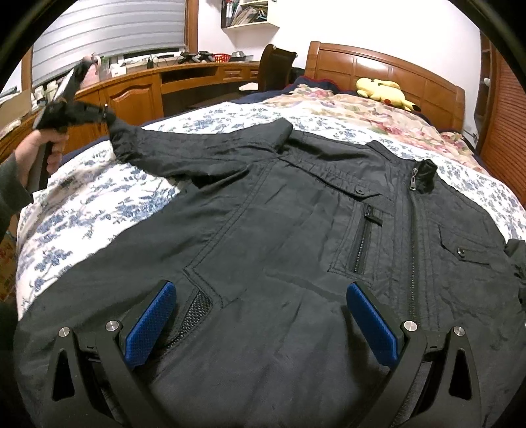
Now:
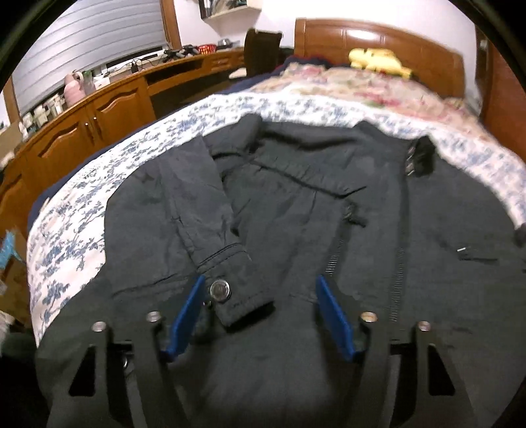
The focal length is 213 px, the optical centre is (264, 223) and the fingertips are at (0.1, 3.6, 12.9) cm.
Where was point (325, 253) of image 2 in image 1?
[348, 241]
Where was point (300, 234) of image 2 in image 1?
[326, 223]
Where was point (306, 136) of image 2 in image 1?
[326, 147]
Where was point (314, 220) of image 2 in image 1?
[337, 213]
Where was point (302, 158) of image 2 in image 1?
[323, 164]
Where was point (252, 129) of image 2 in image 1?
[284, 132]
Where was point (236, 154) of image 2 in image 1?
[267, 150]
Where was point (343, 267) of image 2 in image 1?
[364, 254]
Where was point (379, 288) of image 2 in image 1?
[395, 276]
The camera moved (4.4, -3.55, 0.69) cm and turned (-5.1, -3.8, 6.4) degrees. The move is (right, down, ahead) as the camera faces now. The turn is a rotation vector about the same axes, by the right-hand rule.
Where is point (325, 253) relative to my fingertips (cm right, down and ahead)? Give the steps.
Same point in image 1: (348, 241)
Lens distortion: too large to triangulate
Estimated depth ≈ 18.1 cm
Right of the camera ≈ 5.4 cm
Down from the camera ≈ 2.6 cm
From the fingertips = (right, down, depth) - fingertips = (5.4, 2.6, 18.1) - (0.1, 3.6, 12.9) = (5.3, -1.0, 5.2) cm
Between the fingers? no
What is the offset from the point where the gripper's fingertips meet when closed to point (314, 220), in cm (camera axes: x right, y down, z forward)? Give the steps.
Same point in image 1: (337, 213)
Lens distortion: too large to triangulate
Estimated depth ≈ 20.6 cm
Right of the camera = (x - centre x) · depth / focal length = (314 - 264) · 20.6 / 213 = 4.8 cm
Down from the camera = (y - centre y) · depth / focal length = (220 - 223) · 20.6 / 213 = -0.3 cm
From the fingertips = (right, down, depth) - fingertips = (4.8, -0.3, 20.6) - (0.1, 3.6, 12.9) = (4.7, -3.9, 7.7) cm
Between the fingers? no
